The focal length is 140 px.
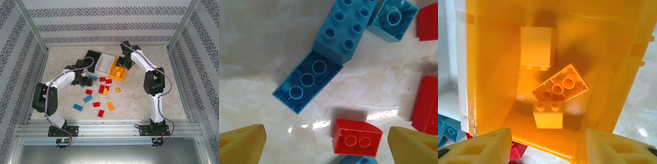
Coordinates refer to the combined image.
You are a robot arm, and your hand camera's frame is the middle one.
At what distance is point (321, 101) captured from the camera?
15.4cm

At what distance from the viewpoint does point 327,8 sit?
131mm

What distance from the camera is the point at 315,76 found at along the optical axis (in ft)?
0.416

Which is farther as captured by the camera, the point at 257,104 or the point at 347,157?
the point at 347,157

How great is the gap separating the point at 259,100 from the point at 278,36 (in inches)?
2.87

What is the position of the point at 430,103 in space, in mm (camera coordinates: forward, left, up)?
(141, -110, -21)

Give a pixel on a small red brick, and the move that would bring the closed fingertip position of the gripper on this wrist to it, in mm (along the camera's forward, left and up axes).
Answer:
(358,138), offset (52, -34, -26)

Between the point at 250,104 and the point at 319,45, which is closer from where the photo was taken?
the point at 319,45

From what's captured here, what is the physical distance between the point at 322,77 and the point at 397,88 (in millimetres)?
93

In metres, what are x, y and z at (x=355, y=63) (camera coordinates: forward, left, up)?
(0.146, -0.032, 0.022)

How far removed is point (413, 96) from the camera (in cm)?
16.1

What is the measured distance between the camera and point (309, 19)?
0.132 meters

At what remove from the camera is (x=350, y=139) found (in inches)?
5.70

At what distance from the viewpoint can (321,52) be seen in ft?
0.370

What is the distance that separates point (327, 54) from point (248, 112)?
0.113 meters

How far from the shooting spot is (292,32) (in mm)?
134

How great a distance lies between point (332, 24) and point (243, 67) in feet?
0.334

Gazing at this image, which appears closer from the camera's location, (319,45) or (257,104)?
(319,45)
